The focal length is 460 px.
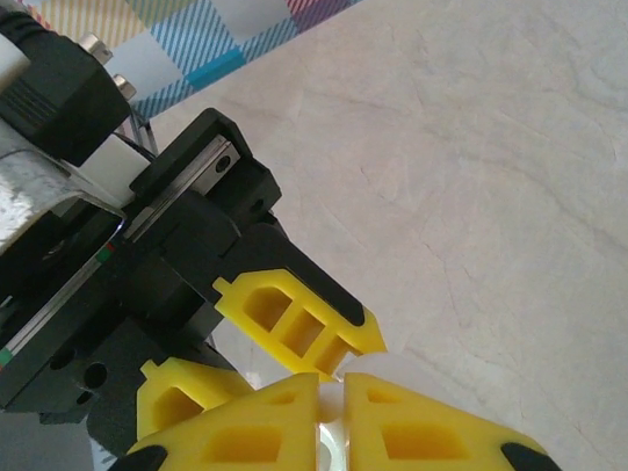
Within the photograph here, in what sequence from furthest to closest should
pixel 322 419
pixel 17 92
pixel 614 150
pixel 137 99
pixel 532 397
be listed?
pixel 137 99, pixel 614 150, pixel 532 397, pixel 322 419, pixel 17 92

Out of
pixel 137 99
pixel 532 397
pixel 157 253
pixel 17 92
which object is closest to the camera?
pixel 17 92

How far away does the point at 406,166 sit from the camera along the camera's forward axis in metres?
0.470

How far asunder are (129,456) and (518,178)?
0.436 metres

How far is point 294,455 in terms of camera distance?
6.2cm

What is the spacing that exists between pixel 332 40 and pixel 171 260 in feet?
1.723

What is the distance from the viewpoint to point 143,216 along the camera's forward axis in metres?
0.126

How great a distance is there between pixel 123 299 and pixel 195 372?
2.8cm

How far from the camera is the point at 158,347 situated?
0.372 feet

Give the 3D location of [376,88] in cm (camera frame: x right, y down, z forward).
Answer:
(7.3, -17.0, 52.1)

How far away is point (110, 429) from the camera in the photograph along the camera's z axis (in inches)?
4.32

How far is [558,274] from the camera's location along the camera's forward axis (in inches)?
15.18

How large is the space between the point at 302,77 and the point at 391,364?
512mm

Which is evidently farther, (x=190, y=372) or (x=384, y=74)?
(x=384, y=74)

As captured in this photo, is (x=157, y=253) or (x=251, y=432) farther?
(x=157, y=253)

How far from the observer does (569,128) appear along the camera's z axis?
0.434 meters

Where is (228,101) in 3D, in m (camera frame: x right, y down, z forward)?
(-0.110, -0.172, 0.583)

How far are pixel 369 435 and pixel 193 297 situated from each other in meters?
0.092

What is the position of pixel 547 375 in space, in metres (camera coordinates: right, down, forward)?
(0.186, 0.111, 0.359)

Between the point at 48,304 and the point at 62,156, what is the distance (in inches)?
2.10

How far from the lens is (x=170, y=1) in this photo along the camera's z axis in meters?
0.551

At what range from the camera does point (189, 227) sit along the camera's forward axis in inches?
4.72

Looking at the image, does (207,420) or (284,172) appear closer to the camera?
(207,420)
